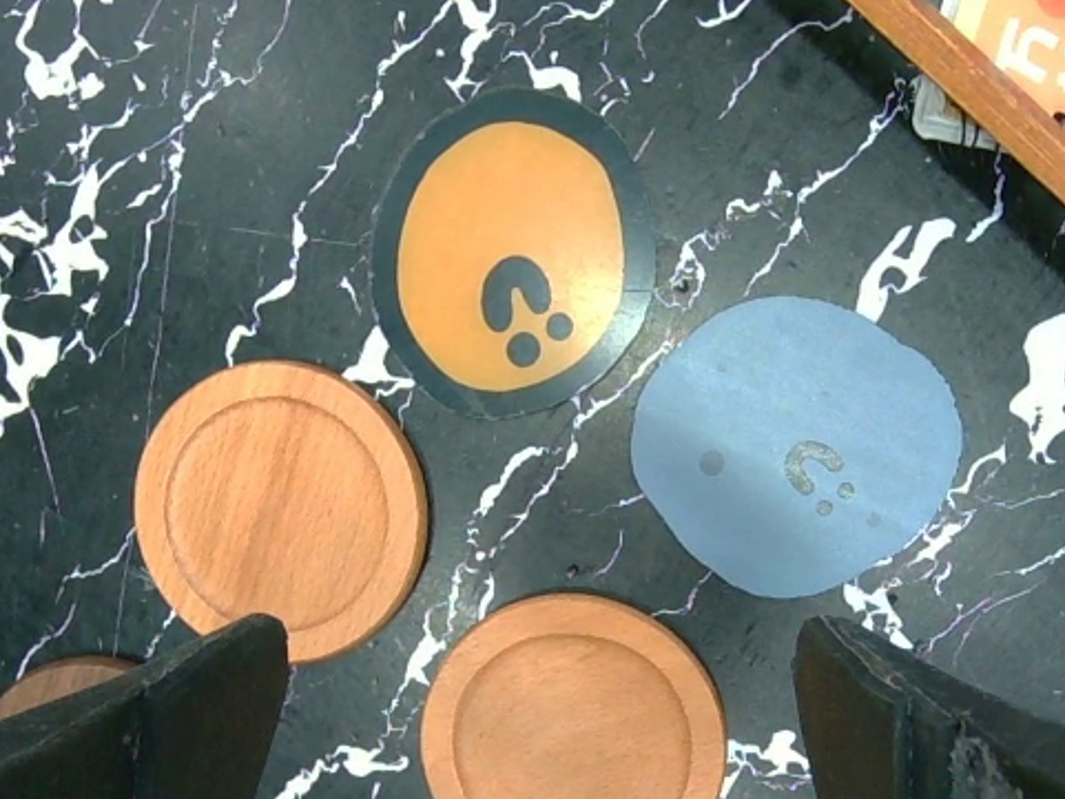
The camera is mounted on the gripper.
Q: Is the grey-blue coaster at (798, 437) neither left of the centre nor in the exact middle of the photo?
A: yes
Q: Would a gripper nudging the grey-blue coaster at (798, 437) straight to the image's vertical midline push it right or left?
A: left
